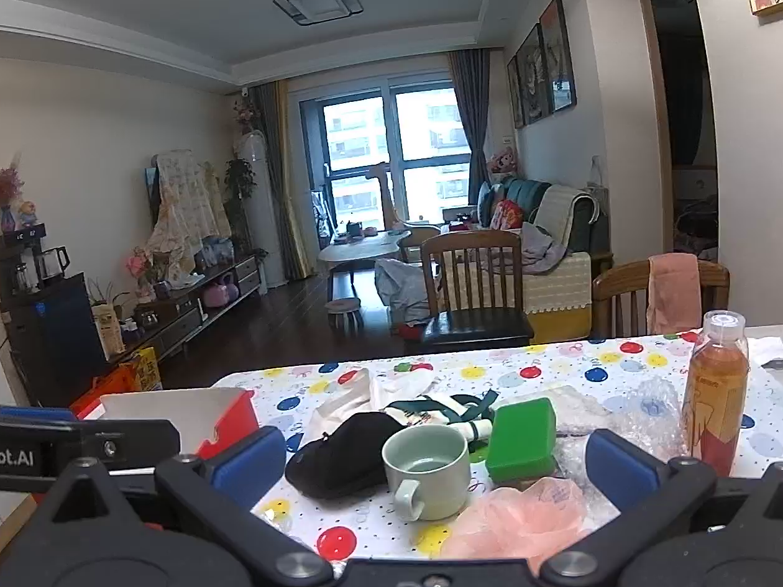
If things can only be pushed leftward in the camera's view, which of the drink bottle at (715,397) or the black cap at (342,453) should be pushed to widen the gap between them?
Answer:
The black cap
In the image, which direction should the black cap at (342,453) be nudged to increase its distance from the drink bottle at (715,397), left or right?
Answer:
Left
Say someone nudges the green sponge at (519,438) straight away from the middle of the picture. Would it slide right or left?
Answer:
Right
